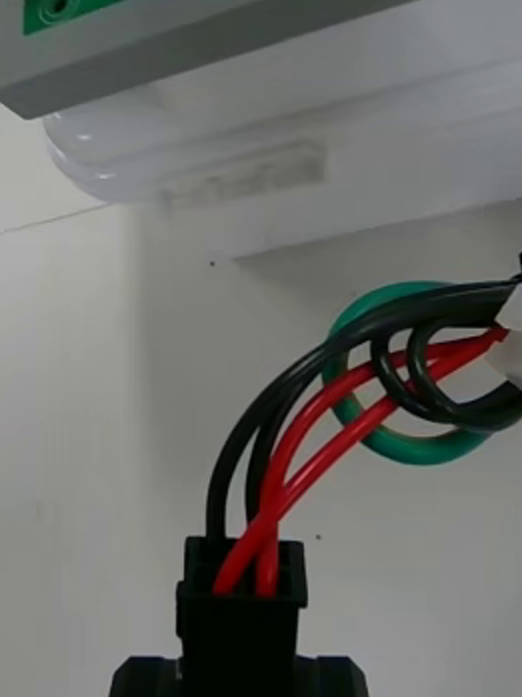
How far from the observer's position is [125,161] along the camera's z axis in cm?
20.3

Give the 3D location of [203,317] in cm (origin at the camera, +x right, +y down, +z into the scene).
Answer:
(-2.3, -1.3, 31.0)

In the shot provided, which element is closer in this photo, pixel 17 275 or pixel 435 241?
pixel 435 241

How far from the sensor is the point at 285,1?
0.465 ft

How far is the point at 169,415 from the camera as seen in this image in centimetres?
30.7

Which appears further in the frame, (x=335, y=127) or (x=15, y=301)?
(x=15, y=301)

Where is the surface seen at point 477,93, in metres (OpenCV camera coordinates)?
(0.051, -0.060, 0.183)

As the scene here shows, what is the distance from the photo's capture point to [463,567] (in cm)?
26.0

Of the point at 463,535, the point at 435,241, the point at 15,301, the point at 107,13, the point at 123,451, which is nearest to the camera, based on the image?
the point at 107,13

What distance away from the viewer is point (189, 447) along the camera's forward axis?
0.30 metres

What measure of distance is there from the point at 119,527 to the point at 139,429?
3.8 centimetres

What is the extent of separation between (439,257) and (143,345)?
4.75 inches

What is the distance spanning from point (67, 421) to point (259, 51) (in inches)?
7.74

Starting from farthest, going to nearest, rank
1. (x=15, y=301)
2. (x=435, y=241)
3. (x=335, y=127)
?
1. (x=15, y=301)
2. (x=435, y=241)
3. (x=335, y=127)

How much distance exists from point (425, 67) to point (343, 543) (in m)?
0.17

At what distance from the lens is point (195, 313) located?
31.2 cm

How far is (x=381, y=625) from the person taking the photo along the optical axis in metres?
0.27

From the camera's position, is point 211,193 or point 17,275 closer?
point 211,193

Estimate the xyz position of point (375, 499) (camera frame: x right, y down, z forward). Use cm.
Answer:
(3.9, 5.1, 27.4)

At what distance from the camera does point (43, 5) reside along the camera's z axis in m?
0.16

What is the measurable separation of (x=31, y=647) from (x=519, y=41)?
263 mm

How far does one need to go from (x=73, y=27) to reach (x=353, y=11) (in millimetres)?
57

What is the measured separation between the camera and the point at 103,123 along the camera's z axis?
193mm
